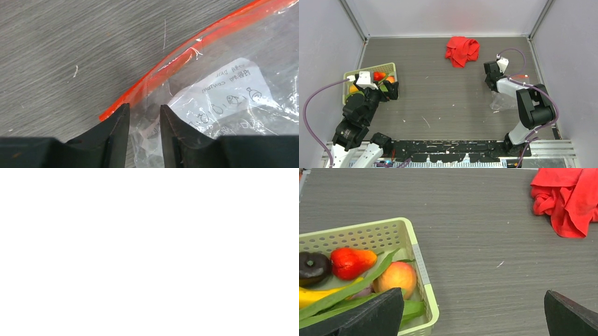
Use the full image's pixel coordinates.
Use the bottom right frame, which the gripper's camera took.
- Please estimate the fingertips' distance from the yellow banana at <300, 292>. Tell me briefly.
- About 36.0 cm.
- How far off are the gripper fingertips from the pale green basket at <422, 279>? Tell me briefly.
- Around 23.8 cm to the pale green basket at <422, 279>.
